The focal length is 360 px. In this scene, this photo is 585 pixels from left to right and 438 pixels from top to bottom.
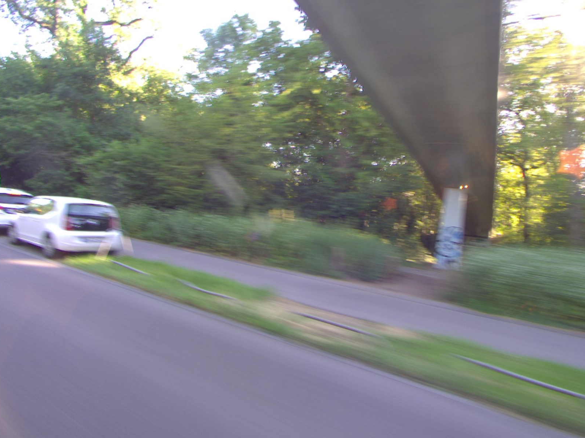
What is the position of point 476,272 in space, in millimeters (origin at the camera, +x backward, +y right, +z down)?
(-8523, 4453, 1256)

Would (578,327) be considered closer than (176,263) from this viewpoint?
Yes

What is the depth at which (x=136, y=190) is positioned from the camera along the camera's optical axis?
16.4 m

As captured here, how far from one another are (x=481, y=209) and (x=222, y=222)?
75.6ft

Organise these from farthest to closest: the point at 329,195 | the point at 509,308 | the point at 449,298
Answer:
the point at 329,195
the point at 449,298
the point at 509,308

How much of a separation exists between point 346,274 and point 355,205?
983 centimetres

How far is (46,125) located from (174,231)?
1154 cm

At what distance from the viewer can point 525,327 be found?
6.81 m

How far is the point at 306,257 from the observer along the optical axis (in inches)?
420

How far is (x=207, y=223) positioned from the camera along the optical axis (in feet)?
42.9

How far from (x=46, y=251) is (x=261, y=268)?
537cm

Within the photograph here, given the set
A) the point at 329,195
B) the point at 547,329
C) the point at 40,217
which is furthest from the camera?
the point at 329,195

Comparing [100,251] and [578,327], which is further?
[100,251]

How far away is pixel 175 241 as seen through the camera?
1350cm

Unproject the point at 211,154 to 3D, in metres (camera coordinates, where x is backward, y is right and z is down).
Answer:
(-15.11, -3.34, -2.57)

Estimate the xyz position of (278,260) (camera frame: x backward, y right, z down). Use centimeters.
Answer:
(-1097, -42, 123)

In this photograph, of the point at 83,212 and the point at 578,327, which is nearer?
the point at 578,327

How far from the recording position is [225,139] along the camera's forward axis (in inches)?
541

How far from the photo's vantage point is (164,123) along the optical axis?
13.1 meters

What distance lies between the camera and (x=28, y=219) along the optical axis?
9769mm

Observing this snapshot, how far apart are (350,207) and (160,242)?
1096cm

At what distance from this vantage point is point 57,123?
64.4 ft

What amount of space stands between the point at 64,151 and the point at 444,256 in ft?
69.2
